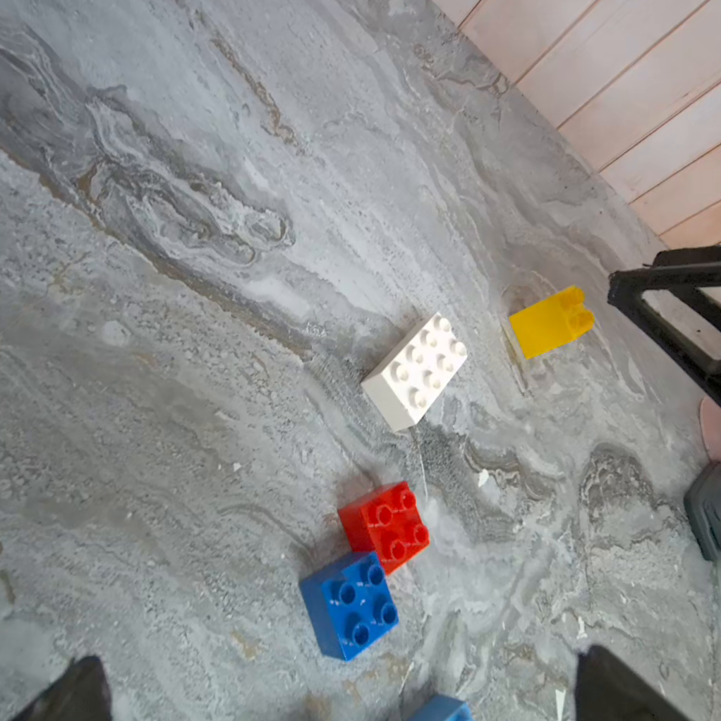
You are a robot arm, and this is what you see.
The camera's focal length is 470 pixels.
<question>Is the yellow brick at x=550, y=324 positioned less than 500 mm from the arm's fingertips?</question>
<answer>yes</answer>
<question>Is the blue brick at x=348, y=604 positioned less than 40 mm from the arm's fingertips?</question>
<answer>no</answer>
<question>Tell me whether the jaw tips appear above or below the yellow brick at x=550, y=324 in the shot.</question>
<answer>below</answer>
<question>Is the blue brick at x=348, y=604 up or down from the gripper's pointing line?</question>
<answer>down</answer>
